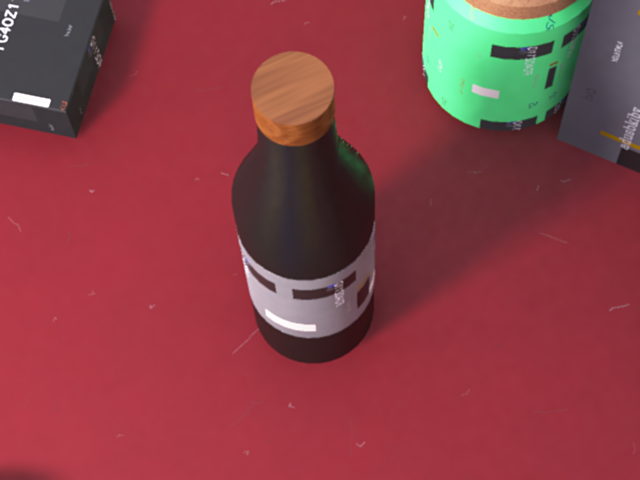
Please determine how far apart the point at (8,14) and the bottle at (305,216) are.
[A] 0.519 m [B] 0.271 m
Answer:
B
Say how much deeper the point at (8,14) sits than the bottle at (305,216).
[A] 0.028 m [B] 0.053 m [C] 0.101 m [D] 0.192 m
Answer:
D
The point at (284,275) is how far from the point at (265,305)?
[A] 0.112 m [B] 0.028 m [C] 0.056 m
Answer:
C
